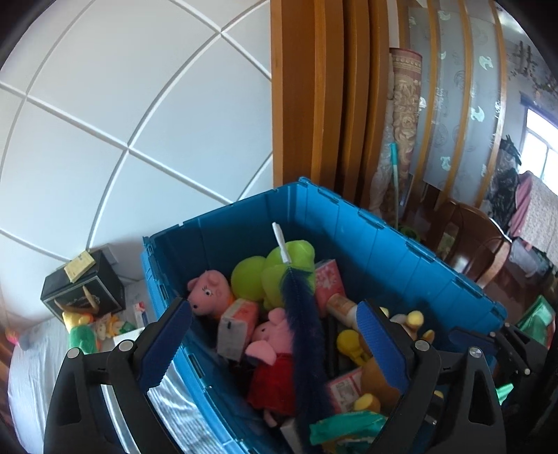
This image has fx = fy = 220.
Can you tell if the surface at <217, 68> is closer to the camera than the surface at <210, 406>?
No
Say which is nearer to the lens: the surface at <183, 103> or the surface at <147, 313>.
The surface at <183, 103>
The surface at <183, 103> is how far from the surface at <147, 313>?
Approximately 62 cm
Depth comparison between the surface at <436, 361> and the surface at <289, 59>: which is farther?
The surface at <289, 59>
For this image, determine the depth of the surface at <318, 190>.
Approximately 49 cm
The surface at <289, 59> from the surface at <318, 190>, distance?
Approximately 39 cm
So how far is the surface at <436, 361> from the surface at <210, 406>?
Approximately 20 cm
